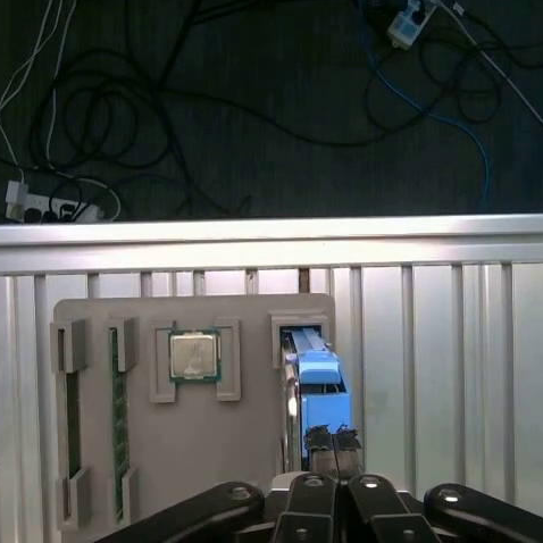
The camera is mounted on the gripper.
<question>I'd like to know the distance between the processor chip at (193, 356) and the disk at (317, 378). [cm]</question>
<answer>about 16.0 centimeters</answer>
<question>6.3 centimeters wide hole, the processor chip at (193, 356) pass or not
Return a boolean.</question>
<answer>true</answer>
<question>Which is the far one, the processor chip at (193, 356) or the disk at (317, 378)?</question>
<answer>the processor chip</answer>
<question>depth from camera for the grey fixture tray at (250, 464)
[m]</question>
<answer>about 0.334 meters</answer>
